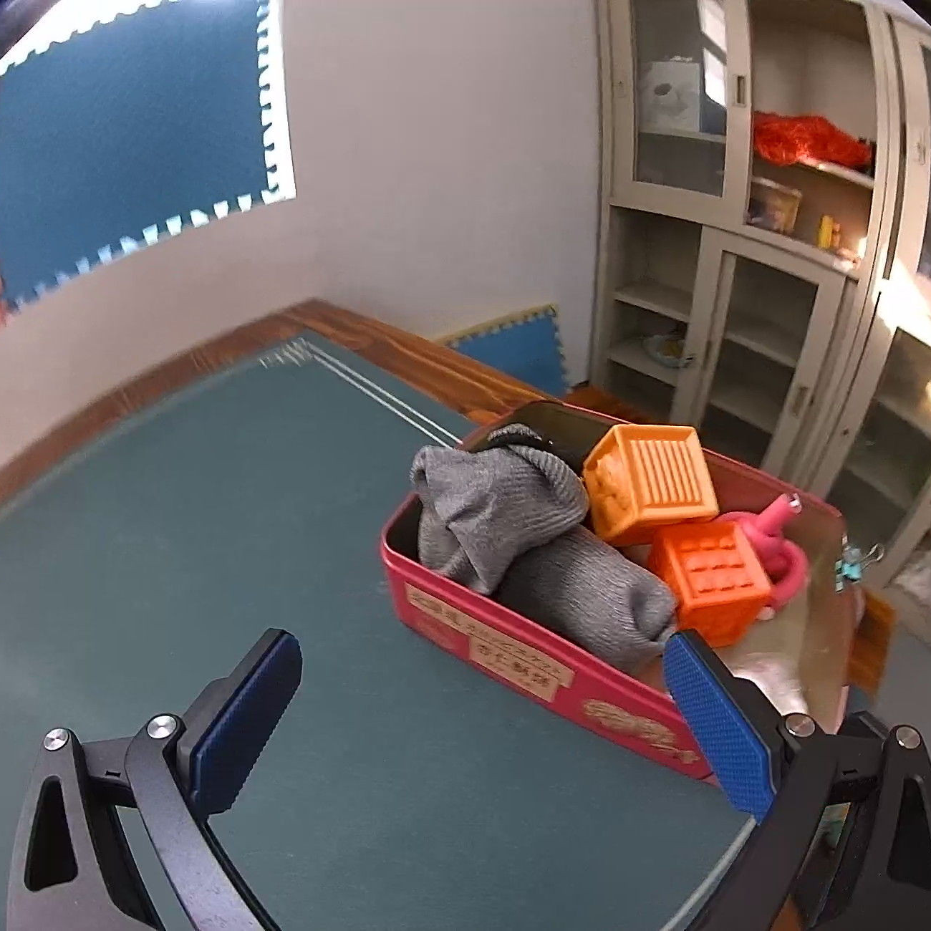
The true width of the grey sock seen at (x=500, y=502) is 7.6 cm.
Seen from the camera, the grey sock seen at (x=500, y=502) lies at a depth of 18.7 cm.
